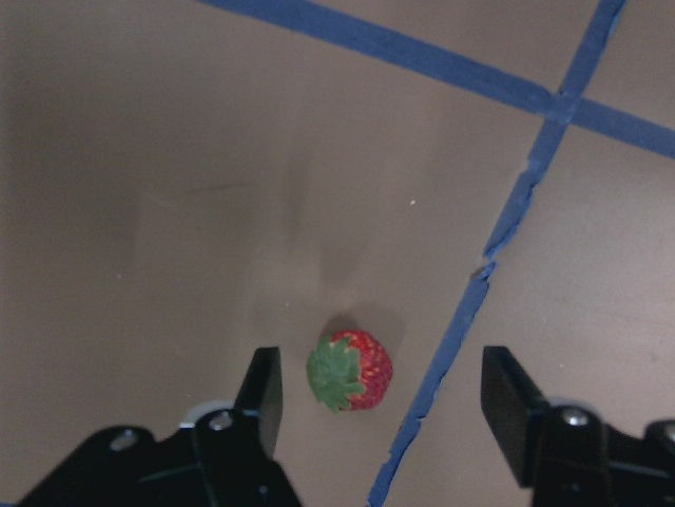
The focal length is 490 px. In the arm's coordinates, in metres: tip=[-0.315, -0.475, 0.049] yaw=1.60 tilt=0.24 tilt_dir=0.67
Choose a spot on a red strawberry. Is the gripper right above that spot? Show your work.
Red strawberry: at (350, 370)
Going straight down, the gripper lands at: (359, 302)
Offset right in the image: about -0.006 m
Offset up in the image: about -0.017 m
Image right, in the arm's axes = (cos(yaw), sin(yaw)) = (cos(1.60), sin(1.60)) = (-0.029, 1.000)
Image up, in the arm's axes = (-sin(yaw), cos(yaw)) = (-1.000, -0.029)
Move = offset right * image right + offset up * image up = -0.006 * (-0.029, 1.000) + (-0.017) * (-1.000, -0.029) = (0.017, -0.006) m
Goal = tip + move = (-0.315, -0.475) + (0.017, -0.006) = (-0.298, -0.481) m
Distance to move = sqrt(0.017^2 + (-0.006)^2) = 0.018 m
Lined up (within 0.02 m)? 0.018 < 0.02, so yes
